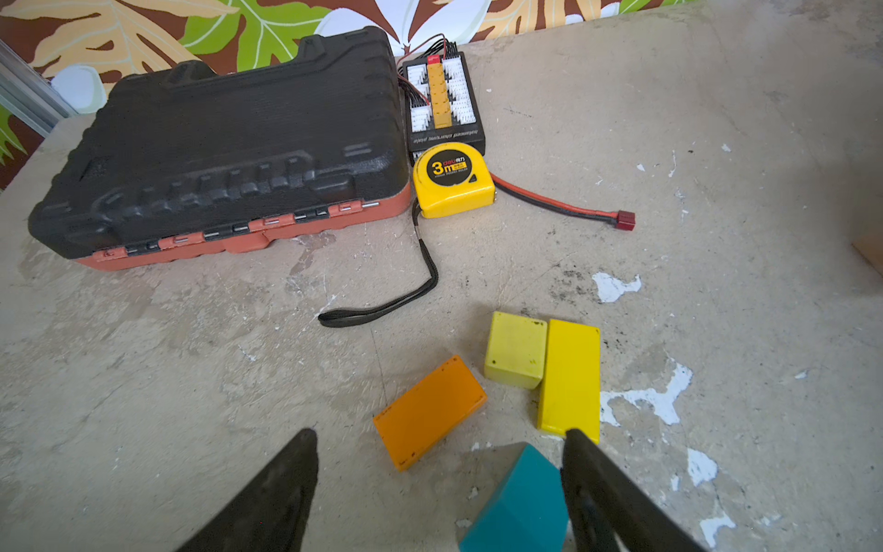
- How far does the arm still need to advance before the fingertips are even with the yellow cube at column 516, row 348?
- 2.7 inches in the pointing direction.
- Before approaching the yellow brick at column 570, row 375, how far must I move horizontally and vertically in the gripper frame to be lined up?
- Move 2.9 inches right and 1.3 inches down.
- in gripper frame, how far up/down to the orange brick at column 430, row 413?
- Shift 2.0 inches down.
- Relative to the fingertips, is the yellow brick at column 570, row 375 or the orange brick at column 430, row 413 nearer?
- Closest is the orange brick.
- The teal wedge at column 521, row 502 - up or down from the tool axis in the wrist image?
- Down from the camera's view.
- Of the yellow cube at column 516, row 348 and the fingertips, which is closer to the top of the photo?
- The yellow cube at column 516, row 348 is nearer the top of the photo than the fingertips.
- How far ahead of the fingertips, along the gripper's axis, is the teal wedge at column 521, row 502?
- The teal wedge at column 521, row 502 is 0.7 inches ahead.
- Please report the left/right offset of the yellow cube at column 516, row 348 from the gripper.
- That's 1.7 inches right.
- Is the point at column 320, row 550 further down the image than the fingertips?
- Yes.
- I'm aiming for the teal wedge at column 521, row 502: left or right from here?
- Right for the teal wedge at column 521, row 502.
